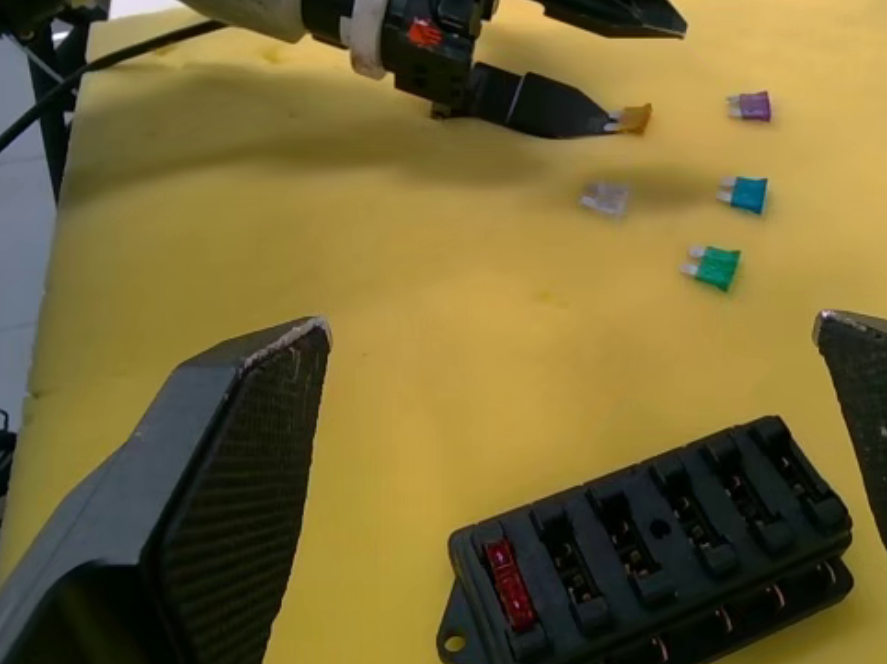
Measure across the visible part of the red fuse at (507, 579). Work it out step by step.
Actual size ≈ 2.1 cm
Opposite edges: (494, 542), (525, 629)
Apparent size = √((525 − 494)² + (629 − 542)²) = 92 px
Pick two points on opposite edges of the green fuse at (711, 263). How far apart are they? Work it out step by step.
Actual size ≈ 1.7 cm
Opposite edges: (691, 257), (734, 271)
Apparent size = √((734 − 691)² + (271 − 257)²) = 45 px
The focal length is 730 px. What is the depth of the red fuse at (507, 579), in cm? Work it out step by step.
Distance from the camera = focal length × actual size ÷ apparent size = 730 × 2.1 ÷ 92 = 16.7 cm
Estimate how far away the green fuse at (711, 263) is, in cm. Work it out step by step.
Distance from the camera = focal length × actual size ÷ apparent size = 730 × 1.7 ÷ 45 = 27.6 cm
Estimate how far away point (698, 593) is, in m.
0.161
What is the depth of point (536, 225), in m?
0.281
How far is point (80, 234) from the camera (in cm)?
28.0
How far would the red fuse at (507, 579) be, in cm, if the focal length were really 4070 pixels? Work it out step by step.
Distance from the camera = focal length × actual size ÷ apparent size = 4070 × 2.1 ÷ 92 = 92.9 cm
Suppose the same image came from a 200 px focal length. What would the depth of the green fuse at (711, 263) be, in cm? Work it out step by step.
Distance from the camera = focal length × actual size ÷ apparent size = 200 × 1.7 ÷ 45 = 7.6 cm
